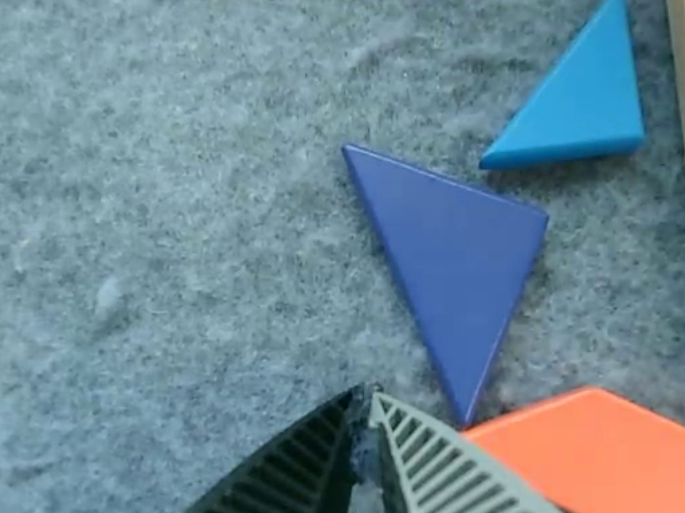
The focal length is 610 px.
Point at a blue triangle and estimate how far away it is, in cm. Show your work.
Pixel: (462, 246)
Edge pixels: (401, 287), (546, 223)
Apparent size = sqrt((546 - 401)^2 + (287 - 223)^2) = 158 px
Real size ≈ 3.3 cm
Depth = focal length * real size / apparent size = 610 * 3.3 / 158 = 12.7 cm
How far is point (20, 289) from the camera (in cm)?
14.4
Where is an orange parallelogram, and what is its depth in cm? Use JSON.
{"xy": [633, 472], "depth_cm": 12.0}
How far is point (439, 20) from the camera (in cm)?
14.0
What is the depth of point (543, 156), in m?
0.128
